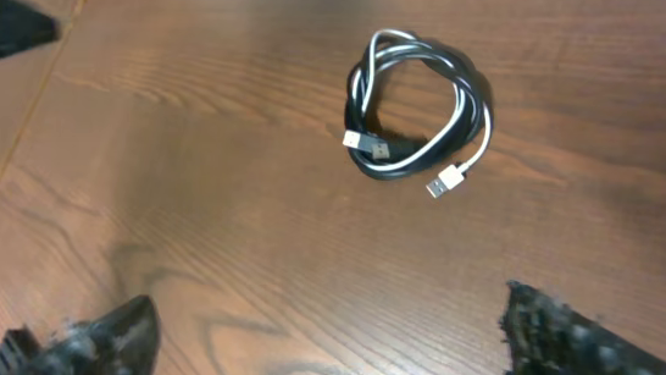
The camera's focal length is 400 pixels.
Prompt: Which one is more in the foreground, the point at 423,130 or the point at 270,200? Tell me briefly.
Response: It looks like the point at 423,130 is nearer.

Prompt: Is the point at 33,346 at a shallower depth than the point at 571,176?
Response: no

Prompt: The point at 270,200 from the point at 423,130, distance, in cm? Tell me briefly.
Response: 16.3 cm

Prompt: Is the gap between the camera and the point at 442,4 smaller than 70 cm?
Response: yes

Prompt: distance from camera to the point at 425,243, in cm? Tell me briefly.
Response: The point at 425,243 sits about 30.3 cm away.

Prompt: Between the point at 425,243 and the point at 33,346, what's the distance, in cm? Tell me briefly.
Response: That's roughly 57.1 cm.

